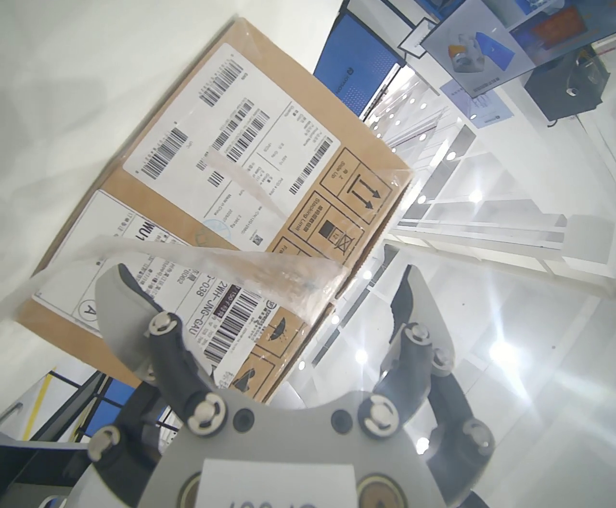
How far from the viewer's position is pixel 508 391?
11.115 feet

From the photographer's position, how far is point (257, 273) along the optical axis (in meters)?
0.150

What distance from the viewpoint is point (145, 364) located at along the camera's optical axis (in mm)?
83

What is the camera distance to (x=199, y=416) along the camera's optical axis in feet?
0.181

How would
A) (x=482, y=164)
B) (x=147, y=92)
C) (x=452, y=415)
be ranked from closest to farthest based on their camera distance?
(x=452, y=415) < (x=147, y=92) < (x=482, y=164)

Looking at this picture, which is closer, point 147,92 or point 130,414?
point 130,414

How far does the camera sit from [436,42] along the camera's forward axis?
1997mm

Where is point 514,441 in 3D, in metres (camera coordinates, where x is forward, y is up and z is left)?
(3.151, -2.819, -3.395)

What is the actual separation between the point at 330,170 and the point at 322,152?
1.3 cm

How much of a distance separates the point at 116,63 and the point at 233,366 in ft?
0.555

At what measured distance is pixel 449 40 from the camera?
190.7cm

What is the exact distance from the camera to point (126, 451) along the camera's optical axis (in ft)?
0.207

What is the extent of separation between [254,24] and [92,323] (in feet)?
0.756

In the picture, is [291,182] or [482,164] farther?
[482,164]

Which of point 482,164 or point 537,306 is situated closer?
point 537,306

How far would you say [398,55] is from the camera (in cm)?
283.3

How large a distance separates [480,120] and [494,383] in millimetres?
4008

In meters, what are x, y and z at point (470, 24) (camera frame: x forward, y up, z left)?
(1.677, 1.931, -1.458)

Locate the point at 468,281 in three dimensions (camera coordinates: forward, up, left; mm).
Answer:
(4212, -439, -3281)

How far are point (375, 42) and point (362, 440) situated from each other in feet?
13.312

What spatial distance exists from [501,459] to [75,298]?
544.0 cm

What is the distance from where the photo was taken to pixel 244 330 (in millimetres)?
153

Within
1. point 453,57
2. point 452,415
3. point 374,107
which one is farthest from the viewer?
point 374,107
